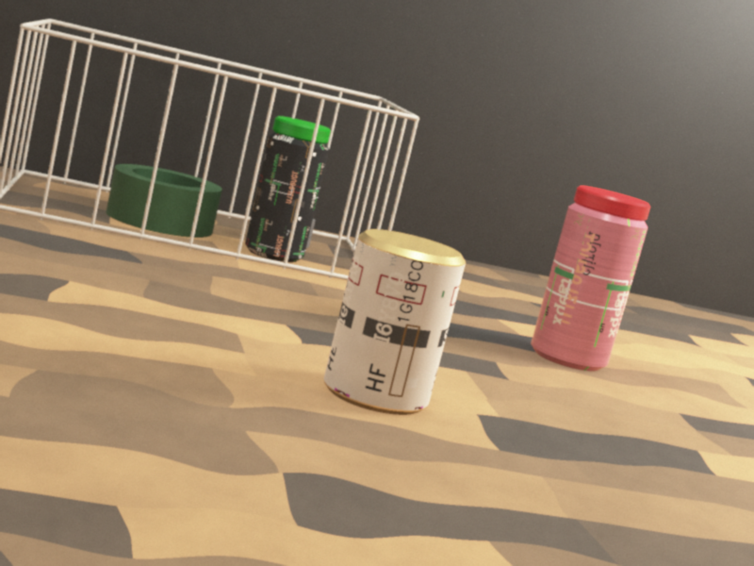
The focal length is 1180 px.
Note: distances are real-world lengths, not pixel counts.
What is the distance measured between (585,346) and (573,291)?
4.9cm

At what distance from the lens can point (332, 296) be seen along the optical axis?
108.6 cm

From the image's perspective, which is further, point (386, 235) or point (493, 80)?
point (493, 80)

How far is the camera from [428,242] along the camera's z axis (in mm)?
807

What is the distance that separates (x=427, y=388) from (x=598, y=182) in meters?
0.76

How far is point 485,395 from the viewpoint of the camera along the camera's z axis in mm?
883

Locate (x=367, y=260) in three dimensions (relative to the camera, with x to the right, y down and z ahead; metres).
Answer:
(-0.006, -0.014, 0.769)

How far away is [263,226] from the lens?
3.851 feet

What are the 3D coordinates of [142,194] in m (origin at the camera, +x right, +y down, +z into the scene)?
(-0.232, -0.087, 1.172)

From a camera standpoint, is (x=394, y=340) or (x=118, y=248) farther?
(x=118, y=248)

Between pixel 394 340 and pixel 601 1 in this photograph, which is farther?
pixel 601 1

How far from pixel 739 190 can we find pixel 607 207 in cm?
58.8

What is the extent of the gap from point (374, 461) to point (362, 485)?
4.2 cm

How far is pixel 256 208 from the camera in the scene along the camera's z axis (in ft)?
3.87

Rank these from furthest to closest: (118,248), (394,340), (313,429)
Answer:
(118,248) > (394,340) > (313,429)

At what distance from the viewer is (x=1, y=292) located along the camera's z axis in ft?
2.76

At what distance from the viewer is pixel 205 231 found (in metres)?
1.21

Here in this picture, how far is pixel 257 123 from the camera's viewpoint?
4.514ft

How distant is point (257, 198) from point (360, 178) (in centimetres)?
22.1

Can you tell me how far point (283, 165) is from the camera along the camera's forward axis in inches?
45.63

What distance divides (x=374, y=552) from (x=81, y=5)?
0.92m

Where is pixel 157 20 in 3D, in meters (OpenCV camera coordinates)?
(-0.246, -0.294, 1.325)

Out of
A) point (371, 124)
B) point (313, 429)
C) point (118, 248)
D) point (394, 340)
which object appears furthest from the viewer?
point (371, 124)
